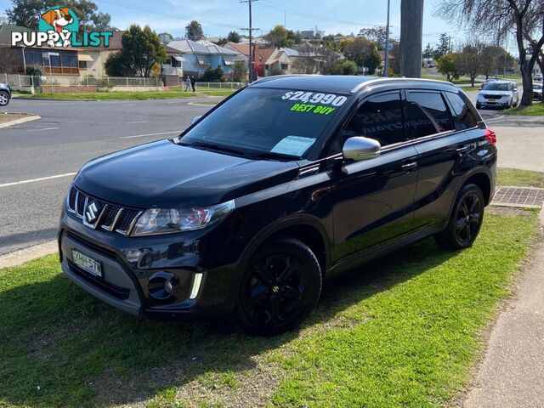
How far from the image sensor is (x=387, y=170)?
433cm

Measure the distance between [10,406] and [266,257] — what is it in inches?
65.7

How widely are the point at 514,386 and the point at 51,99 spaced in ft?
122

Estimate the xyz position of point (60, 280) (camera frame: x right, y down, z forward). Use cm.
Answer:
(-179, 65, 451)

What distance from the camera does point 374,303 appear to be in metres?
4.21

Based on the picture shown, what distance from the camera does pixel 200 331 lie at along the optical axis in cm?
369

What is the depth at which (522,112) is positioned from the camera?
27.3 m

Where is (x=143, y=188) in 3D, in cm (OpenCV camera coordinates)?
(-81, -10, 333)

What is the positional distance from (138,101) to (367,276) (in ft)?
110

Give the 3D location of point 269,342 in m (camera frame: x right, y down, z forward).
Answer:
(-0.02, 0.93, 3.57)

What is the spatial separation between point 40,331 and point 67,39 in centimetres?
5992

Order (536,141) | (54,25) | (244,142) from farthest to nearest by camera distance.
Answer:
1. (54,25)
2. (536,141)
3. (244,142)

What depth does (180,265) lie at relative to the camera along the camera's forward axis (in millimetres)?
3139

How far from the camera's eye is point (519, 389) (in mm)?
3148

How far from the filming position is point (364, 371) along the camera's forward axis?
3.22m

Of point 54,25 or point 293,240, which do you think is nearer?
point 293,240

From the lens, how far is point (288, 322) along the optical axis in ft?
12.0

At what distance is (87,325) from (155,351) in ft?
2.13

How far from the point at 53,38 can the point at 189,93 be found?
820 inches

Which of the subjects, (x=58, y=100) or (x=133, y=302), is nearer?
(x=133, y=302)

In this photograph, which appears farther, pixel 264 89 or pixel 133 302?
pixel 264 89

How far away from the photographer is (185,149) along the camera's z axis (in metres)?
4.22

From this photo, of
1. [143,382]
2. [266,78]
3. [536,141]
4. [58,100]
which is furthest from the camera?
[58,100]
